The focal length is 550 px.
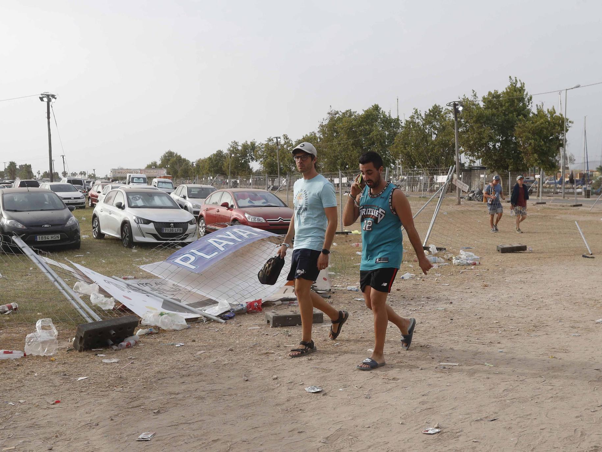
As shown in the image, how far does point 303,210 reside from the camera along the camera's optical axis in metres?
4.93

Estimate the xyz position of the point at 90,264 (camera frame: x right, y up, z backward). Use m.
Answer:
(-3.97, -0.73, -10.35)

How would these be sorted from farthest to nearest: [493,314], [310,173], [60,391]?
[493,314]
[310,173]
[60,391]

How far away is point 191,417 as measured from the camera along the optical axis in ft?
11.9

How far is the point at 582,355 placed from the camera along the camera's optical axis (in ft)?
15.8

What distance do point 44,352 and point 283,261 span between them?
7.73 ft

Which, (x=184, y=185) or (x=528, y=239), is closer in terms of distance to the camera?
(x=528, y=239)

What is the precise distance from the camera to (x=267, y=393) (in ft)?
13.4

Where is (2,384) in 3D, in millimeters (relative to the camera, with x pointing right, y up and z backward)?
(-2344, -1246, -4309)

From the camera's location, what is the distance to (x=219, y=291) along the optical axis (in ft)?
23.8

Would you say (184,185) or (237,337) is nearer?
(237,337)

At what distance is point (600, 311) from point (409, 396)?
12.9ft

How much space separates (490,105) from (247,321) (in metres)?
41.8

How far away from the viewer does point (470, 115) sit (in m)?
41.7

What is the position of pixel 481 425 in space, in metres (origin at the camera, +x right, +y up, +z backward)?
(1.10, -1.22, -3.38)

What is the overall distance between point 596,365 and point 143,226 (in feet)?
33.2

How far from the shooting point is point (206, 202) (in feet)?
52.0

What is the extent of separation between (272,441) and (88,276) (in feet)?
13.4

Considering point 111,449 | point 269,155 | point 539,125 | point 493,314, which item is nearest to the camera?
point 111,449

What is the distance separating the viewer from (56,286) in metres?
6.21

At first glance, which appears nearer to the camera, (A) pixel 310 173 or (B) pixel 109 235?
(A) pixel 310 173

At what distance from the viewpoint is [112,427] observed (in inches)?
138

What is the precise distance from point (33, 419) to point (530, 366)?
3754 millimetres
